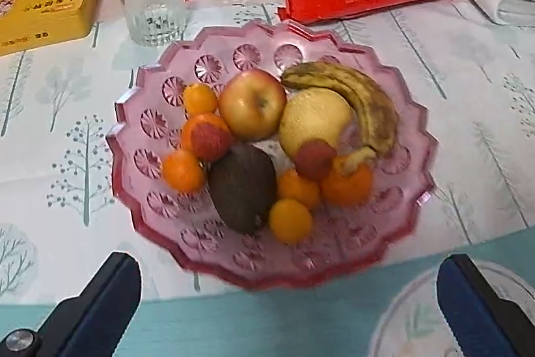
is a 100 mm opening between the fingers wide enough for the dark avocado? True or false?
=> true
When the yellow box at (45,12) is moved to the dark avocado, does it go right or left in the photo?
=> right
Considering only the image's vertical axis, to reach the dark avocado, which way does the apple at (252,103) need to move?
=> down
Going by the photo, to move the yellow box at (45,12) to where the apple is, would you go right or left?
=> right
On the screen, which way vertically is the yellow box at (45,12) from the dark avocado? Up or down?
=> up
